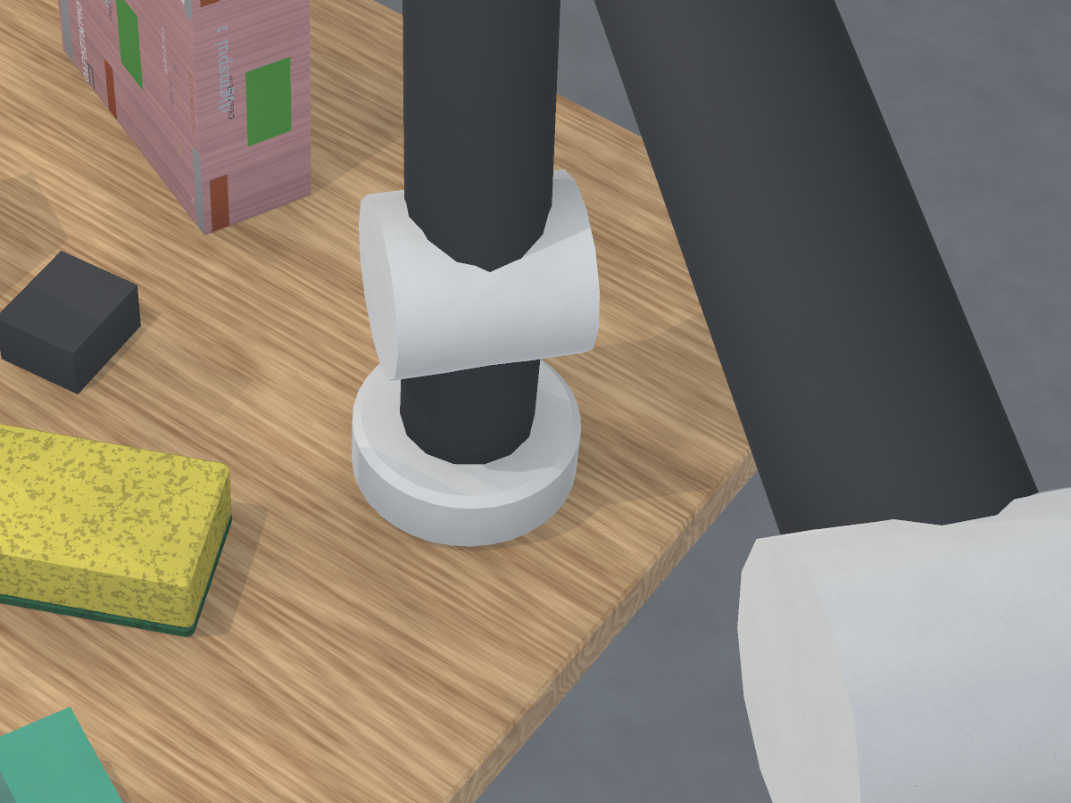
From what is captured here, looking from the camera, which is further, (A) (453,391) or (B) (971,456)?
(A) (453,391)

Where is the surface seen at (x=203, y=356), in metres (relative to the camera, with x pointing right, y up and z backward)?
(-0.159, 0.022, -1.121)

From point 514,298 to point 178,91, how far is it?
255 millimetres

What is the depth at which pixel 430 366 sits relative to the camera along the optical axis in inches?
38.33

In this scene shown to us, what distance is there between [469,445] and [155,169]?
10.82 inches

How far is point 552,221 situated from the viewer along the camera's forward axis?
965mm

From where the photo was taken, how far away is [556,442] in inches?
41.48

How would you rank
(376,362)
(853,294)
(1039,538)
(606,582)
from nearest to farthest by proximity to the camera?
(1039,538)
(853,294)
(606,582)
(376,362)

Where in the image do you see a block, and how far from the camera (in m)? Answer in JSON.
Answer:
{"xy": [69, 322], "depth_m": 1.091}

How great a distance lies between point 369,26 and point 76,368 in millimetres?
306

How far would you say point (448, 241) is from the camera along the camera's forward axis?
948mm

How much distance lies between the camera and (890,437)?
541mm

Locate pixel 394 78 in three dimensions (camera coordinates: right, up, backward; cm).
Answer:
(-7.6, 17.4, -126.4)

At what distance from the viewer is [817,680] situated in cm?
51.5

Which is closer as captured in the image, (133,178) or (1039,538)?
(1039,538)

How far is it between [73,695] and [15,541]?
0.229 feet

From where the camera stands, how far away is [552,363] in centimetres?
113.3

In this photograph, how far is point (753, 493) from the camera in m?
2.02
